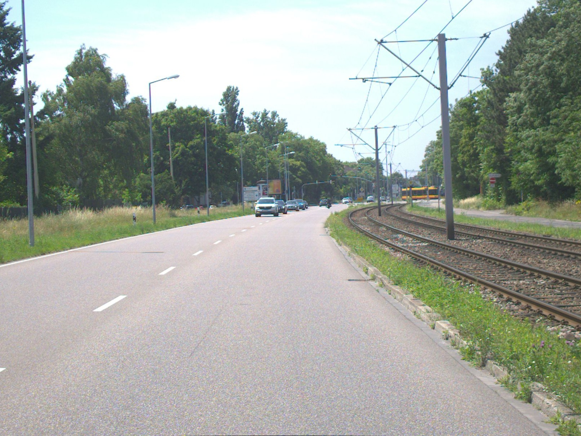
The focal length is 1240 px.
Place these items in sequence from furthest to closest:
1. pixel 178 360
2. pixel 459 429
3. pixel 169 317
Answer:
pixel 169 317 → pixel 178 360 → pixel 459 429

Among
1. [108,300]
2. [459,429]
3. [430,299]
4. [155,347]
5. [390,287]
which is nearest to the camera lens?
[459,429]

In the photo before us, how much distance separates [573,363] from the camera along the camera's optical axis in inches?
446

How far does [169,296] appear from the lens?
68.5 ft

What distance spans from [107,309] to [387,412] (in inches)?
375

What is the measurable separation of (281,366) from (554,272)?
50.1 ft

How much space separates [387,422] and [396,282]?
1472cm

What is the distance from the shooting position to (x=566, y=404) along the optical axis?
8.47m

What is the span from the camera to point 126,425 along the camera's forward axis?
8617 mm

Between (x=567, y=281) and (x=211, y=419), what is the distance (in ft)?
48.2

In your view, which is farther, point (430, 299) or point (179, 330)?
point (430, 299)

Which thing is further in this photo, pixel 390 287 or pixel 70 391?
pixel 390 287

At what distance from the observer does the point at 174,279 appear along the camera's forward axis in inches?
1004

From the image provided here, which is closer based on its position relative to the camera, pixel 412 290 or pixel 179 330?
pixel 179 330

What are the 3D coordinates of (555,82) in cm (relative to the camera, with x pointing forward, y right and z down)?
(7975, 1697, -859)

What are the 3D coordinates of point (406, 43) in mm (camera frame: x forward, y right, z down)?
(45257, 4224, -6285)

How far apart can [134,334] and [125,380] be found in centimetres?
379

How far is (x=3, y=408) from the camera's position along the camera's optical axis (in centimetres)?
924

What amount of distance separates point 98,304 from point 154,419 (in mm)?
10591

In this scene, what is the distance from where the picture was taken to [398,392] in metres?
10.2

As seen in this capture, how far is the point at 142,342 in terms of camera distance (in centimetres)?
1376

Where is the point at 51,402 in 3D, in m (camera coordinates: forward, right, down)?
(9.64, -1.86, 1.42)

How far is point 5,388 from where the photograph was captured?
10.3 meters
